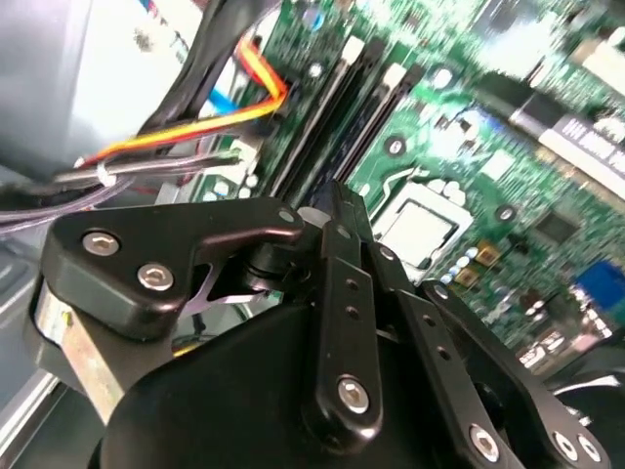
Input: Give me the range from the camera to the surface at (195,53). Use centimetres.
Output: 13 cm
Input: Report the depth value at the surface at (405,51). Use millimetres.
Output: 176 mm
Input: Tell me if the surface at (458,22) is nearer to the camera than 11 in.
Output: Yes
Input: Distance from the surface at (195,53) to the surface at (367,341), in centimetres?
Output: 11 cm
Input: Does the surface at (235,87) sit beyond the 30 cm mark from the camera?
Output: No
